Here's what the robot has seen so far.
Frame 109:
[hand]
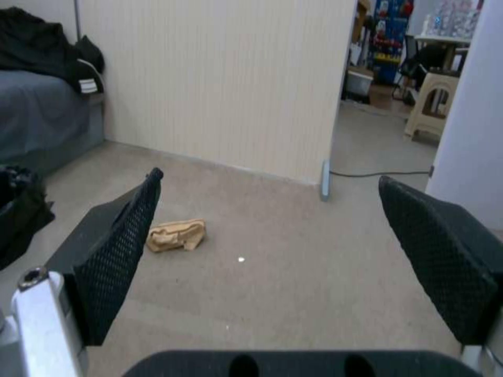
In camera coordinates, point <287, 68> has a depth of 1184 mm.
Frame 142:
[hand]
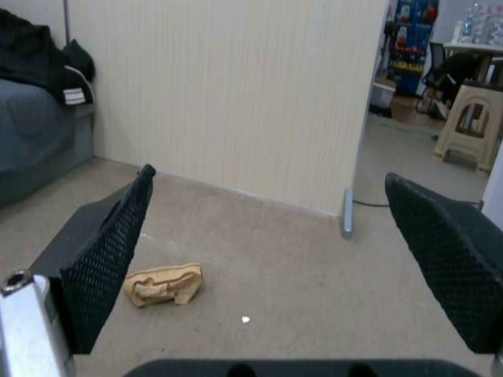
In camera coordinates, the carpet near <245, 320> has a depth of 683 mm.
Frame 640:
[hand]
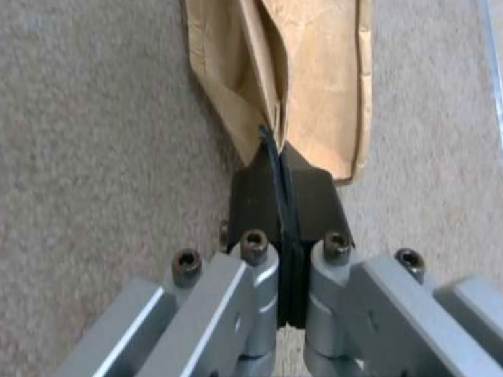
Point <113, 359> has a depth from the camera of 64 mm.
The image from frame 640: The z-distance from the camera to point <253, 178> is 124 mm.
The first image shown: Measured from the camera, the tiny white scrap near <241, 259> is 811 mm away.
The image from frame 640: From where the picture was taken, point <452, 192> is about 381 mm away.
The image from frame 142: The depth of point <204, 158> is 1228 mm.
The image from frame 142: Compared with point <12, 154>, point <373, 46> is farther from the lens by 146 mm.
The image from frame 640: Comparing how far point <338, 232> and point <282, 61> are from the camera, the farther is point <282, 61>.
